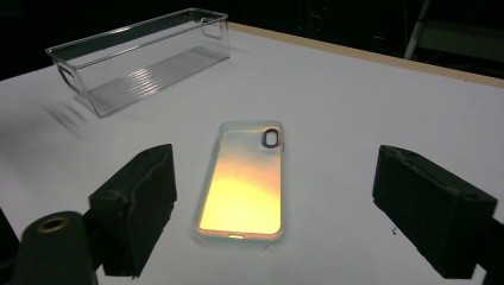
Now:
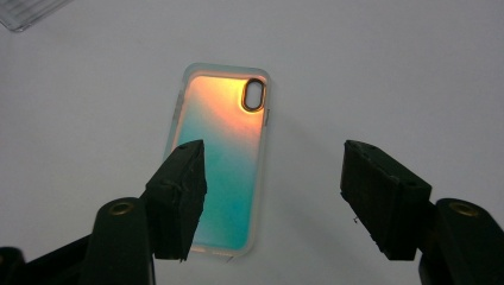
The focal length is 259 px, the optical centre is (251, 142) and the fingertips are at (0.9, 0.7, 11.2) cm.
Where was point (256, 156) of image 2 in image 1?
[276, 176]
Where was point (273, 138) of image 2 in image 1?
[291, 168]
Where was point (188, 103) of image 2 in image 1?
[221, 148]
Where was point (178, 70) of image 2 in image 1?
[215, 129]
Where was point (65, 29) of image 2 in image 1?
[136, 114]
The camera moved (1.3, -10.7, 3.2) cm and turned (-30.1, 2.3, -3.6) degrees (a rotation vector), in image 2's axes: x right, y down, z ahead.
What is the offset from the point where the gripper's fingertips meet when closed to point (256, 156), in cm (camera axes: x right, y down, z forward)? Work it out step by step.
Same point in image 1: (276, 176)
Lens distortion: small
Corrected for the turn = (276, 176) rotated by (30.1, -2.3, 3.6) degrees = (269, 36)
Parallax in y = 36 - 156 = -120 px
Pixels from centre = 36 - 142 = -106 px
Depth = (focal length · move down - pixels from centre · move ahead) / parallax = (259 · (-10.7) - (-106) · 3.2) / (-120) = (-2771.3 - (-339.2)) / (-120) = -2432.1 / (-120) = 20.3 cm
Right of the camera = (x - centre x) · depth / focal length = (256 - 251) · 20.3 / 259 = 0.4 cm
Down from the camera = (y - centre y) · depth / focal length = (156 - 142) · 20.3 / 259 = 1.1 cm
From the fingertips = (right, down, depth) - fingertips = (0.4, 1.1, 20.3) - (0.9, 0.7, 11.2) = (-0.5, 0.4, 9.1) cm
Between the fingers? no
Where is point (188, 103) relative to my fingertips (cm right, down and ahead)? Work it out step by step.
Same point in image 1: (221, 148)
Lens distortion: small
Corrected for the turn = (221, 148) rotated by (30.1, -2.3, 3.6) degrees = (210, -3)
Parallax in y = -3 - 103 = -106 px
Pixels from centre = -3 - 142 = -145 px
Depth = (focal length · move down - pixels from centre · move ahead) / parallax = (259 · (-10.7) - (-145) · 3.2) / (-106) = (-2771.3 - (-464)) / (-106) = -2307.3 / (-106) = 21.8 cm
Right of the camera = (x - centre x) · depth / focal length = (188 - 251) · 21.8 / 259 = -5.3 cm
Down from the camera = (y - centre y) · depth / focal length = (103 - 142) · 21.8 / 259 = -3.3 cm
From the fingertips = (right, down, depth) - fingertips = (-5.3, -3.3, 21.8) - (0.9, 0.7, 11.2) = (-6.2, -4.0, 10.6) cm
Between the fingers? no
